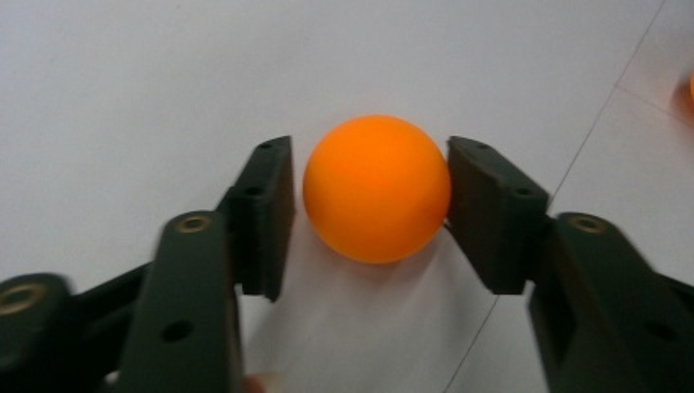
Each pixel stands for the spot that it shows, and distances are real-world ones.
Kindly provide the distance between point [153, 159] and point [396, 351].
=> 0.099 m
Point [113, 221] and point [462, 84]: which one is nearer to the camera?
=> point [113, 221]
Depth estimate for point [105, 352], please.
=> 0.065 m
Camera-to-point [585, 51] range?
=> 0.147 m
